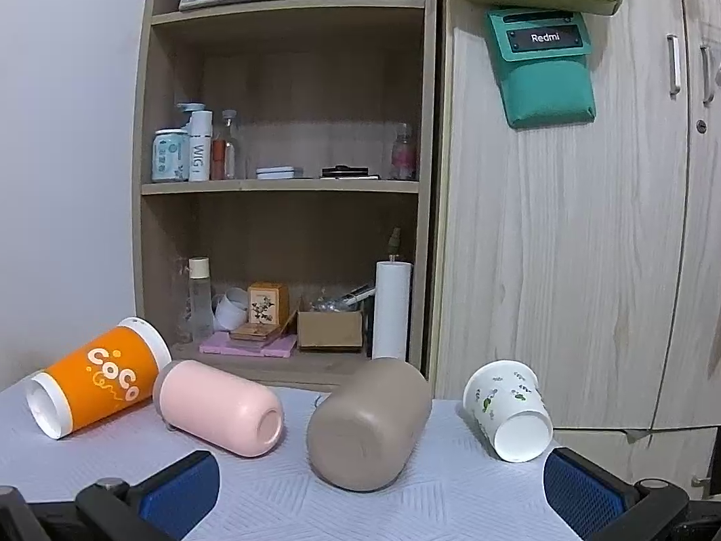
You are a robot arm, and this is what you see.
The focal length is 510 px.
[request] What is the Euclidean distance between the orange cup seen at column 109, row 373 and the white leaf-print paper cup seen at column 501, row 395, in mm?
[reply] 352 mm
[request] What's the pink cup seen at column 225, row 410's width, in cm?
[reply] 5.9 cm
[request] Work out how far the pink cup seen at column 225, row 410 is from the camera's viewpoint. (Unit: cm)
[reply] 38.6 cm
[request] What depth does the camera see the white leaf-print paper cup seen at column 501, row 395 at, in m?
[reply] 0.424 m
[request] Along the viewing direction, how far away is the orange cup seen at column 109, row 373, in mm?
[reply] 414 mm
